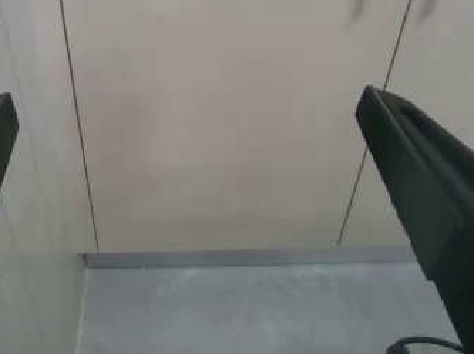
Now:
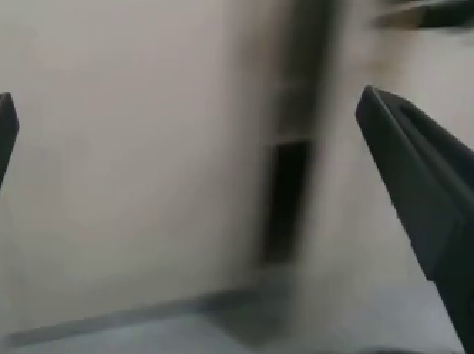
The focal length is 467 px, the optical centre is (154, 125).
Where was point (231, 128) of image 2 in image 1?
[348, 69]
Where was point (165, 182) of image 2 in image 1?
[263, 122]
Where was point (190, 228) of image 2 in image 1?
[281, 177]
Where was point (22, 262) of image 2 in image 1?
[102, 184]
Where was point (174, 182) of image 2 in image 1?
[272, 124]
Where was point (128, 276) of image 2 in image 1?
[208, 218]
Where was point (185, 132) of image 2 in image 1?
[294, 67]
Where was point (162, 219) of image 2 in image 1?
[253, 163]
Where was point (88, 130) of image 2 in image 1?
[188, 50]
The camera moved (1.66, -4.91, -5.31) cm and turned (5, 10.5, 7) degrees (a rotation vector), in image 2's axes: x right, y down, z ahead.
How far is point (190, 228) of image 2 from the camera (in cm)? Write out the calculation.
Same point in image 1: (281, 177)
Lens distortion: small
With the camera's turn undone = (281, 177) rotated by (-5, -10.5, -7) degrees = (201, 206)
Shift in y = 206 − 228 = -22 px
Pixels from centre = 206 − 125 = 81 px
Depth = (focal length × move down − pixels from centre × move ahead) / shift = (467 × (-4.91) − 81 × (-5.31)) / (-22) = (-2292.97 − (-430.11)) / (-22) = -1862.86 / (-22) = 84.7 cm
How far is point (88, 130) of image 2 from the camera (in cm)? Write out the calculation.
Same point in image 1: (188, 50)
Lens distortion: small
With the camera's turn undone = (188, 50) rotated by (-5, -10.5, -7) degrees = (96, 93)
Shift in y = 93 − 130 = -37 px
Pixels from centre = 93 − 125 = -32 px
Depth = (focal length × move down − pixels from centre × move ahead) / shift = (467 × (-4.91) − (-32) × (-5.31)) / (-37) = (-2292.97 − 169.92) / (-37) = -2462.89 / (-37) = 66.6 cm
